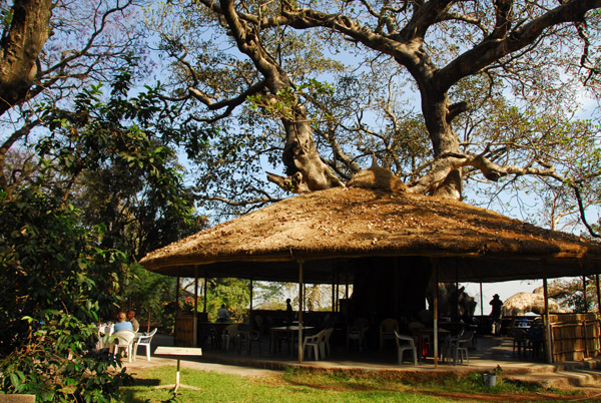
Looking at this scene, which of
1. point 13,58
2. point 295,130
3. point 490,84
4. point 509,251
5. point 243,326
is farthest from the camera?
point 490,84

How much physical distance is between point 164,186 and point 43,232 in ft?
5.60

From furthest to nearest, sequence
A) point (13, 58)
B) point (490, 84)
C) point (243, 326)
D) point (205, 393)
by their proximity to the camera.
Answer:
1. point (490, 84)
2. point (243, 326)
3. point (205, 393)
4. point (13, 58)

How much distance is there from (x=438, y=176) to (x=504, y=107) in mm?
6193

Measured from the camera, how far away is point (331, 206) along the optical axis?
42.6ft

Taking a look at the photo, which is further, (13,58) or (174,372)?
(174,372)

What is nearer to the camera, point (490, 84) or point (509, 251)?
point (509, 251)

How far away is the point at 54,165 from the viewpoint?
6207 millimetres

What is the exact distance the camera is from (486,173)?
16812 mm

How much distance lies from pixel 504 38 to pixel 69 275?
1371 centimetres

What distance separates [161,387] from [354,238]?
4351 mm

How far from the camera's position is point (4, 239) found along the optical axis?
17.5ft

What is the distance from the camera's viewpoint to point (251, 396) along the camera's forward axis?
8.05 meters

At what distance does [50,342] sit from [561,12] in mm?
13494

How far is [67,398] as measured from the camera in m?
5.15

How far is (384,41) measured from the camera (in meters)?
17.4

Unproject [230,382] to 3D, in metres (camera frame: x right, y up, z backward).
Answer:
(-1.19, -3.10, -9.09)

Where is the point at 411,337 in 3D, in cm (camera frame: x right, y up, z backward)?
(216, -265, -1034)

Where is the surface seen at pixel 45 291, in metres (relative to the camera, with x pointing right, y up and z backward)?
(-2.38, -0.84, -4.95)

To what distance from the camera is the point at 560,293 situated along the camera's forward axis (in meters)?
28.2

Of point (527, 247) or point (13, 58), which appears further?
point (527, 247)

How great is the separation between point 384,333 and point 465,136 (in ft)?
38.9

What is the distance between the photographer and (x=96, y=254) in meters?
5.59
